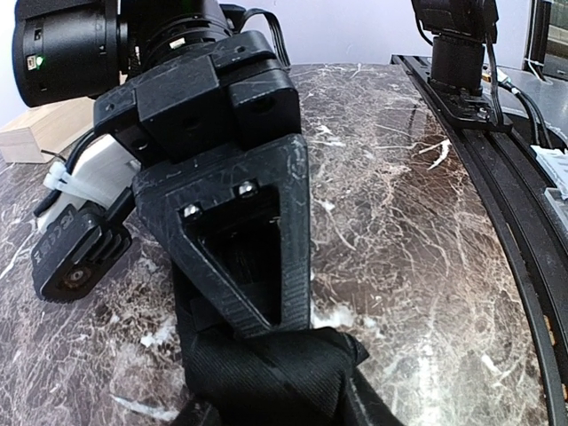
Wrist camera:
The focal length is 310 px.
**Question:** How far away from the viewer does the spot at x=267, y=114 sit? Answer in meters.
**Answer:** 0.088 meters

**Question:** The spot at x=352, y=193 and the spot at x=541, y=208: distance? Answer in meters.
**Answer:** 0.136 meters

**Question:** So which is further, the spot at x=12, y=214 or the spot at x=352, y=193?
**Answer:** The spot at x=12, y=214

